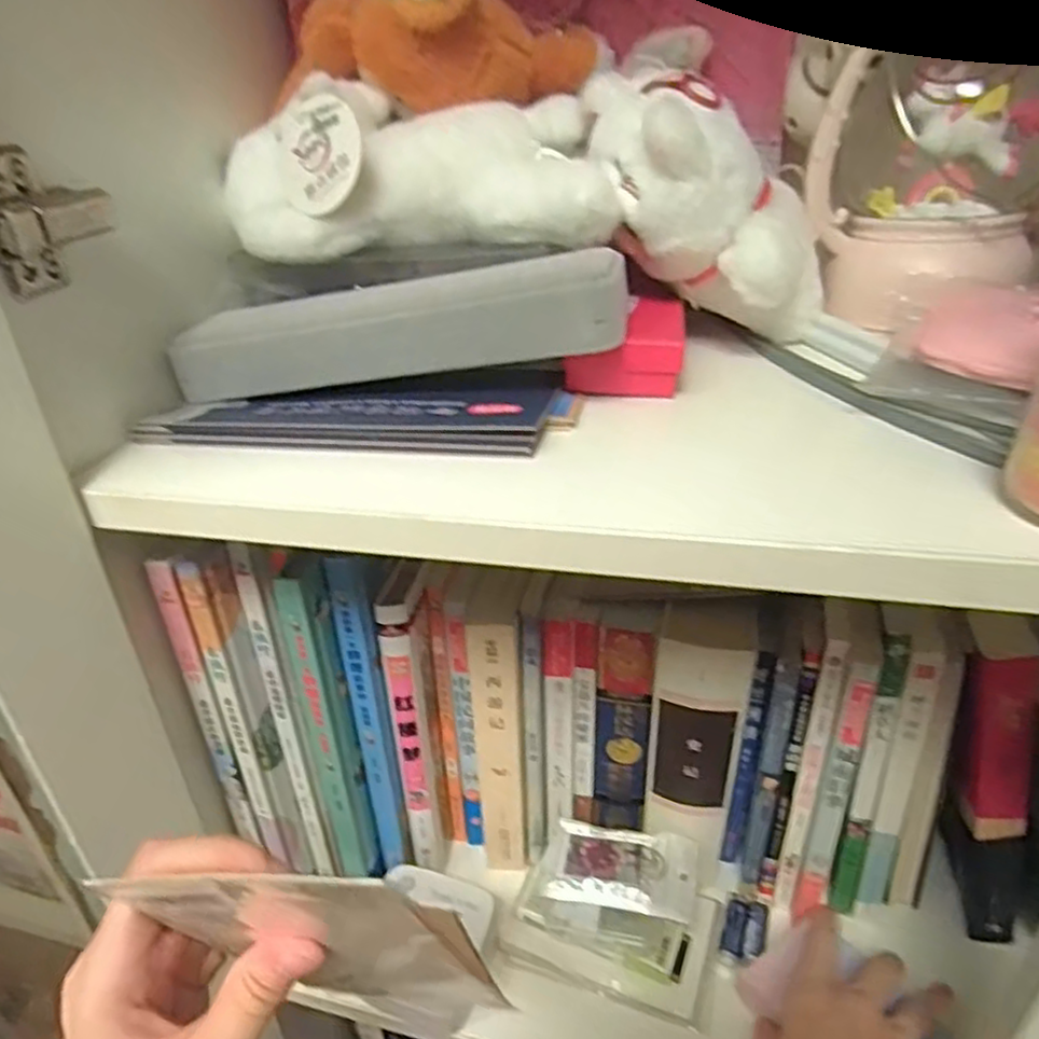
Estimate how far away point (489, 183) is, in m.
0.33
